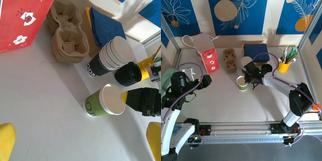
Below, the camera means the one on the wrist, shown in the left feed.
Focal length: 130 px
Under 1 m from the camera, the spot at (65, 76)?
yes

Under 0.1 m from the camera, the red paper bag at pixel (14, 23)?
no

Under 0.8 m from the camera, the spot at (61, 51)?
yes

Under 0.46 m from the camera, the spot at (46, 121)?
yes

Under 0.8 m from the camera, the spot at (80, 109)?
yes

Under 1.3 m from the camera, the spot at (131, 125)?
yes

